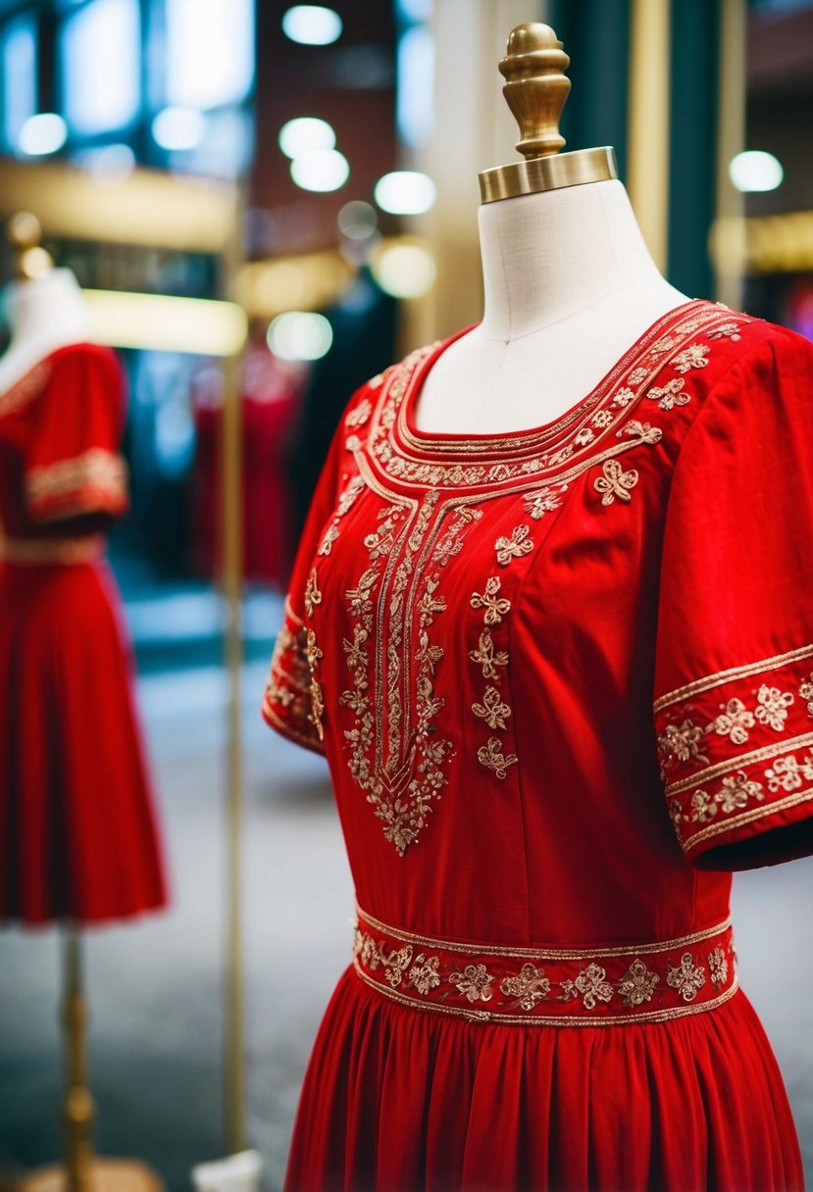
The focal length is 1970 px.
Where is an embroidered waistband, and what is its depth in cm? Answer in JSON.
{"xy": [549, 975], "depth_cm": 124.3}
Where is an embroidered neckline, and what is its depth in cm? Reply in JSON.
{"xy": [539, 441], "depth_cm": 126.8}
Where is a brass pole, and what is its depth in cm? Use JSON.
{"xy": [235, 728], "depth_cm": 240.7}
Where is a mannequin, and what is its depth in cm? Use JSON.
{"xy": [547, 282], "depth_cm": 132.5}
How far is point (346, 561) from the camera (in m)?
1.335
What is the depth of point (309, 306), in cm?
243.2
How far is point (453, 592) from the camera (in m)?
1.250
